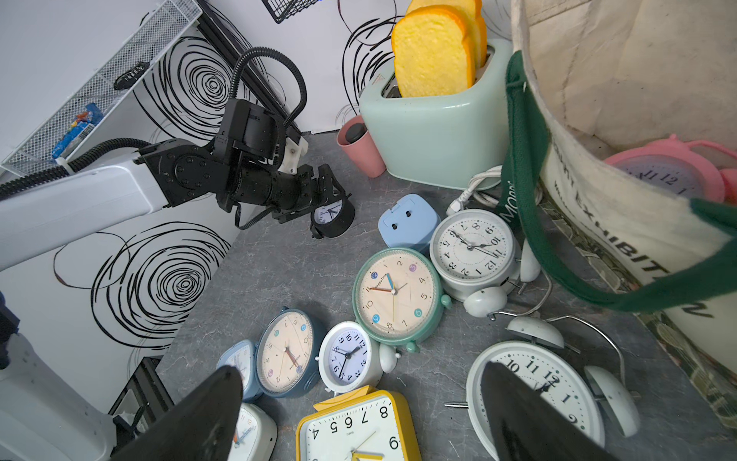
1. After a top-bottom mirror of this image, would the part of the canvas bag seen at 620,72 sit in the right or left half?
Right.
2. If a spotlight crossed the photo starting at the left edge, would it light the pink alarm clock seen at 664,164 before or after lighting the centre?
After.
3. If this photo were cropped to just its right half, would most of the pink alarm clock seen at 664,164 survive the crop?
Yes.
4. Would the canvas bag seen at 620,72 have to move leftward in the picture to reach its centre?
Yes.
